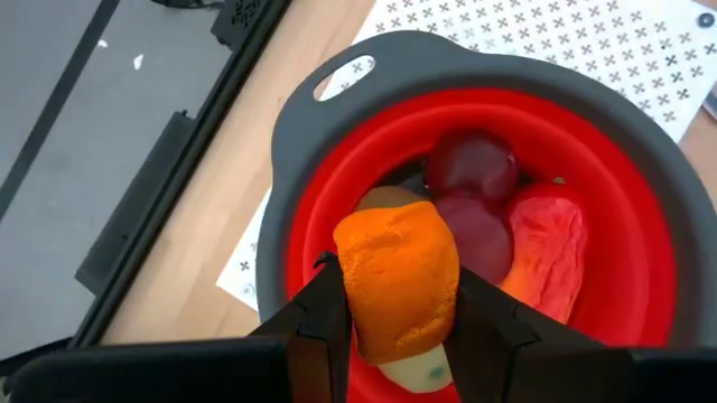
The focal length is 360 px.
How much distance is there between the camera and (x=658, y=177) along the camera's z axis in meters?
0.160

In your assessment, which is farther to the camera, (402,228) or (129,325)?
(129,325)

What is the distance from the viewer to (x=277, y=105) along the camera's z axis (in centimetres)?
40.6

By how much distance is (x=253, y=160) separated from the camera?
16.01 inches

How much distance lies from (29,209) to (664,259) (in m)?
1.905

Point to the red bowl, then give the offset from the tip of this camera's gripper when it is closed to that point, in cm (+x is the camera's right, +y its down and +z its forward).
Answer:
(335, 168), offset (-2.4, -3.9, 8.5)

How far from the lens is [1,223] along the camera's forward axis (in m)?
1.431

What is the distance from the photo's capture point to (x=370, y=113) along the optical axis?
181mm

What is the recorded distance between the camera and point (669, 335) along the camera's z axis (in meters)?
0.162

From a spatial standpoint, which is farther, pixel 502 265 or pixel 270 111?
pixel 270 111

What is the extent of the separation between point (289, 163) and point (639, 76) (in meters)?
0.234

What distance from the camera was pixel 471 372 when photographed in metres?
0.077

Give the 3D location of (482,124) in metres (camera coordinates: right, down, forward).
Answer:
(0.064, -0.043, 0.192)

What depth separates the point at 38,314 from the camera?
1382mm

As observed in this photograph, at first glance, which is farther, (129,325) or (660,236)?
(129,325)

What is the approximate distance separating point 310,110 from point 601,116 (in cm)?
13.5

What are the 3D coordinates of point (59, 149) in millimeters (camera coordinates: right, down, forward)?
(-1174, -218, 1396)

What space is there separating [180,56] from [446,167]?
145.3 cm

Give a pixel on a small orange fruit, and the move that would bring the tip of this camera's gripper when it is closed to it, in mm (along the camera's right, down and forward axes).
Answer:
[399, 279], offset (-1, -1, -23)

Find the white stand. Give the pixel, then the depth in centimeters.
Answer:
(583,45), 24.1 centimeters
